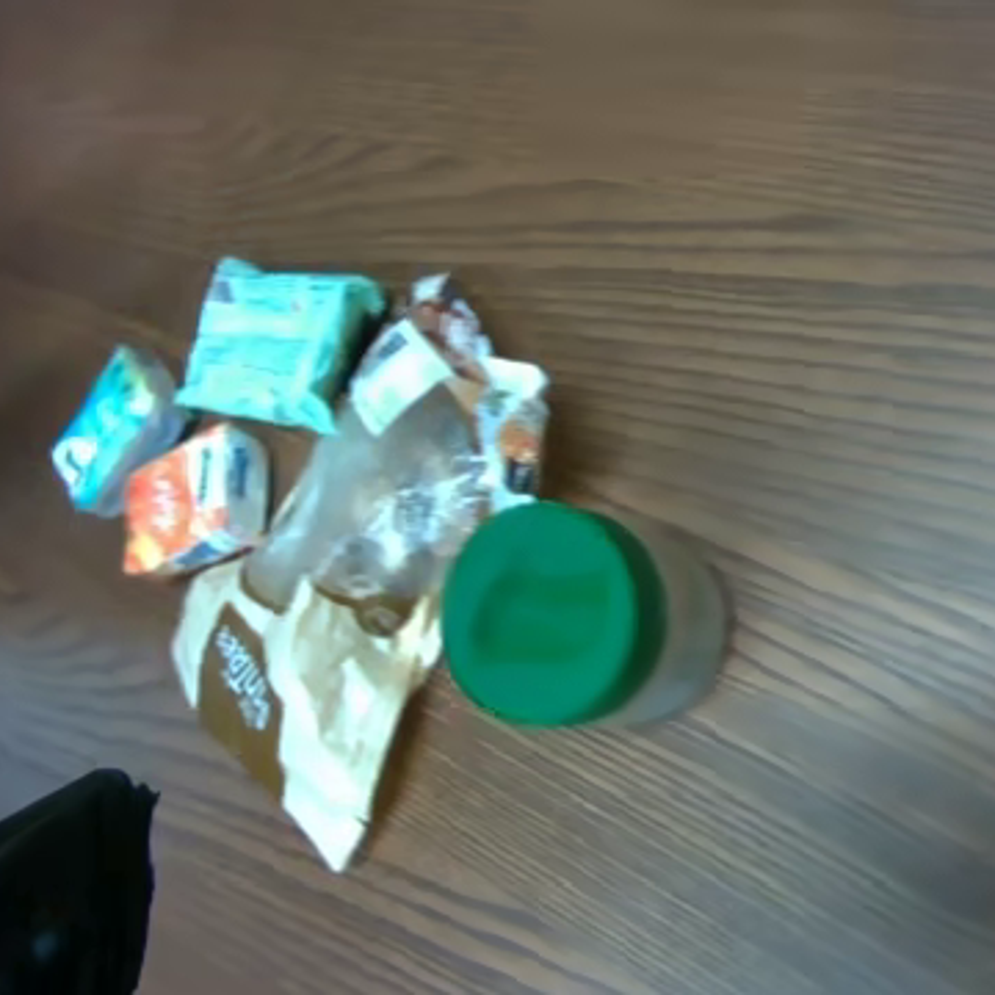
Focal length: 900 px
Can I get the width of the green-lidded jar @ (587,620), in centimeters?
5.9
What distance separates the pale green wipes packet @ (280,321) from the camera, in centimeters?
40.8
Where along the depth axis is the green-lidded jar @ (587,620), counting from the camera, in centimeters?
25.4
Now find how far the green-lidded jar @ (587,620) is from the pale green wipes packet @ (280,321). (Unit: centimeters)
24.1
